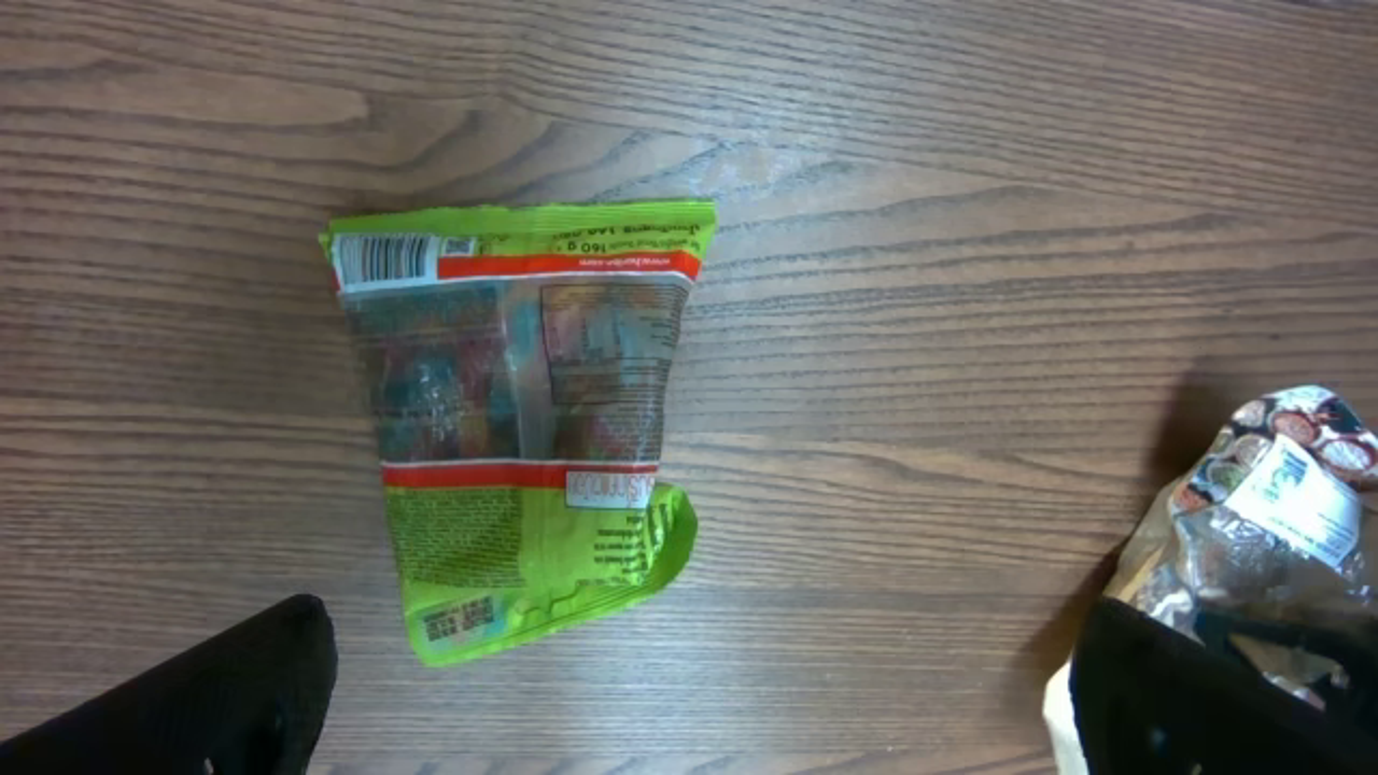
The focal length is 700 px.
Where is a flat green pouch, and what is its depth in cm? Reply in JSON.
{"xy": [528, 431], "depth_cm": 24.9}
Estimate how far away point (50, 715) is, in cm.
28.7
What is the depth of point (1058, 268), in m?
0.312
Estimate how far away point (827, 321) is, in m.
0.300
